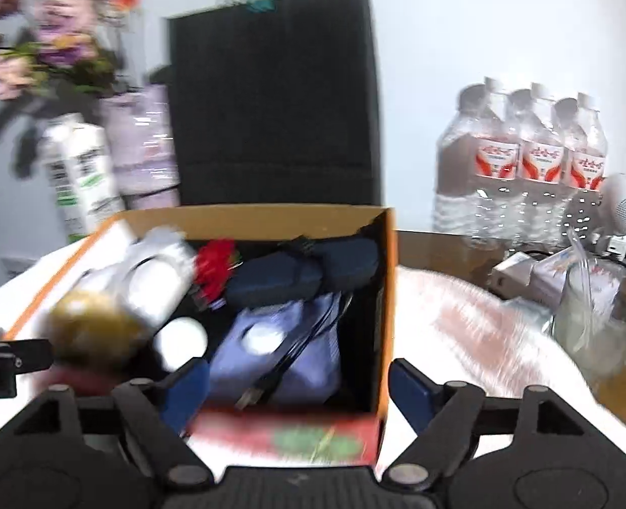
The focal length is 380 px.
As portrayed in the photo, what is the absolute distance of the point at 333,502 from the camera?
0.05 m

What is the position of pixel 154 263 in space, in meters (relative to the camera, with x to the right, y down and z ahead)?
(-0.145, 0.007, 0.323)

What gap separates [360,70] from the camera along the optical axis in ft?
1.12

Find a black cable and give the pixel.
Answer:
(294,356)

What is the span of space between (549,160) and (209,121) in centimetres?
42.2

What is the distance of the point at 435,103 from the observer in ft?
1.45

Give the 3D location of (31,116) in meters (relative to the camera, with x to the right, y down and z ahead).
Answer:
(-0.635, -0.326, 0.634)

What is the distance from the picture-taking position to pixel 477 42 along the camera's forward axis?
382 mm

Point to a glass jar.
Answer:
[602,310]

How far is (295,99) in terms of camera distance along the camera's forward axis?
38.7 cm

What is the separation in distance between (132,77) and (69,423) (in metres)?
0.56

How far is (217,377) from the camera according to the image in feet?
0.86

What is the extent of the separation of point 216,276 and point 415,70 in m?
0.35

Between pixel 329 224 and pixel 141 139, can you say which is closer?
pixel 329 224

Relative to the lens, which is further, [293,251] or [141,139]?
[141,139]

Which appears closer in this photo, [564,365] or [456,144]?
[564,365]

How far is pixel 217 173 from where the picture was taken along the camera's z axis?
0.46 m

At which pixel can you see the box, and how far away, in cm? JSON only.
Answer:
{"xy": [248, 214], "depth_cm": 38.8}

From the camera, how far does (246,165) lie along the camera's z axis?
44.2cm

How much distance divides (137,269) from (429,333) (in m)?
0.27
